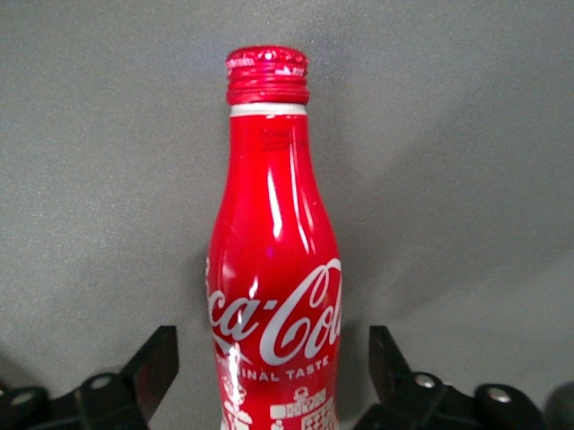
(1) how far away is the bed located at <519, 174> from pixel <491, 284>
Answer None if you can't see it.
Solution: None
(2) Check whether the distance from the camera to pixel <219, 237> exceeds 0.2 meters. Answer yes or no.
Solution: no
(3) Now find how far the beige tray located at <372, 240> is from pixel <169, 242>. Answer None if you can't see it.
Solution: None
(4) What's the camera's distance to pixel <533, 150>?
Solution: 0.156 meters
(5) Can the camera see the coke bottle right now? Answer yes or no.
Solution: yes
